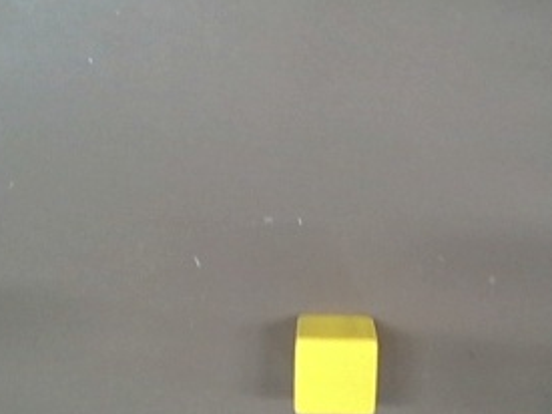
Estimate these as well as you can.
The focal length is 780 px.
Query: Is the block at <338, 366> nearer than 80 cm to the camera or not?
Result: Yes.
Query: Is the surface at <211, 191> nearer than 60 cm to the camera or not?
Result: Yes.
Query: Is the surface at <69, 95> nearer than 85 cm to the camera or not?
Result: Yes.
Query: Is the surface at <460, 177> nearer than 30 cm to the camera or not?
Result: No.
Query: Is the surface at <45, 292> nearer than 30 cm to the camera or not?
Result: No.
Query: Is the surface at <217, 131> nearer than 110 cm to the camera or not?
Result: Yes.
